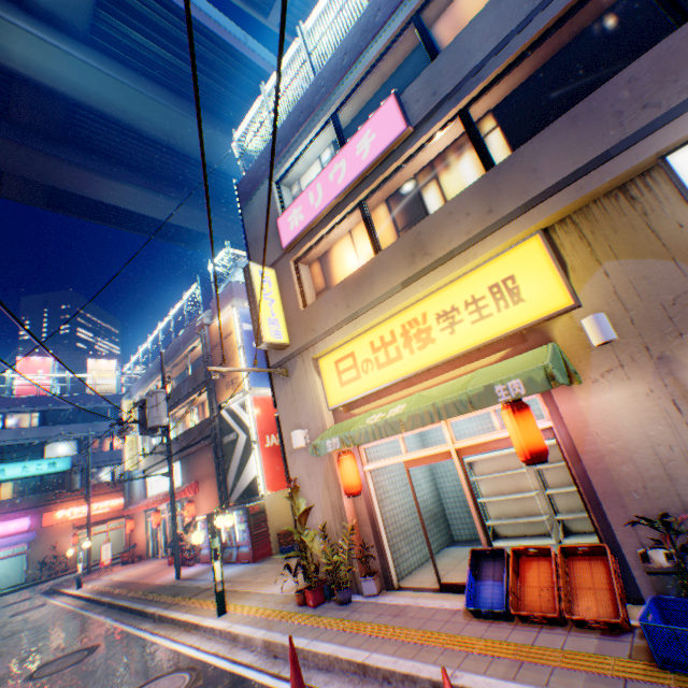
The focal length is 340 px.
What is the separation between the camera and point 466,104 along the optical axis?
6602mm

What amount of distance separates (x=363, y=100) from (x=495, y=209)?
5658 mm

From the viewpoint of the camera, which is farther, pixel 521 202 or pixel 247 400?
pixel 247 400

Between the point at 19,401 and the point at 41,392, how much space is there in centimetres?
173

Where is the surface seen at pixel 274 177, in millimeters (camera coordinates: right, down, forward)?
(-2186, -5235, 10844)

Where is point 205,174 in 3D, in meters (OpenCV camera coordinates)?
(-1.47, -1.80, 3.66)

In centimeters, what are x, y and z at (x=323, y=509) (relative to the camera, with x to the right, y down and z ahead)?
(-50, 397, 828)

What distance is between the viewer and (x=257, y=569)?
12031mm

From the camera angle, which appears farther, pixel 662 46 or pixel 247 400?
pixel 247 400

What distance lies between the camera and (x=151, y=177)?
83.7 ft

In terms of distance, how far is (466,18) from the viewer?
24.0 feet

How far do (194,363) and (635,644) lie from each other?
76.0 ft

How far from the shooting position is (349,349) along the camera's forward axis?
27.0 ft

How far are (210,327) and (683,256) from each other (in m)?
18.4

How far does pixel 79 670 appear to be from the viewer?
777 centimetres

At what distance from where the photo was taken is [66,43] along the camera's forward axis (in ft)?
55.4

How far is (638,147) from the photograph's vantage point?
466 cm

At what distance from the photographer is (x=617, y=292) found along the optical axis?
194 inches

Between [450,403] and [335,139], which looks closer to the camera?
[450,403]

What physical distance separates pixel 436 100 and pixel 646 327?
18.5ft

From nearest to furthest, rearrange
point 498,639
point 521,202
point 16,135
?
point 498,639, point 521,202, point 16,135

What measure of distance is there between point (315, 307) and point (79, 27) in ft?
68.1

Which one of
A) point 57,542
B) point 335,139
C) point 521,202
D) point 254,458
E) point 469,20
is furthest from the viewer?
point 57,542
